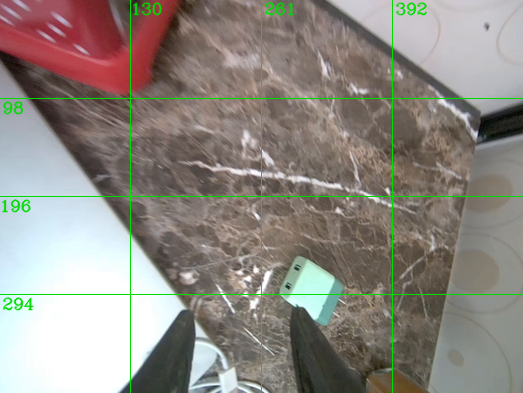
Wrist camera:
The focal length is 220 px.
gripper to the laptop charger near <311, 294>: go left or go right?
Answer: right
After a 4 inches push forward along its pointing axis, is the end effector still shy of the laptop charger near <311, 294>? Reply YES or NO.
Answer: NO
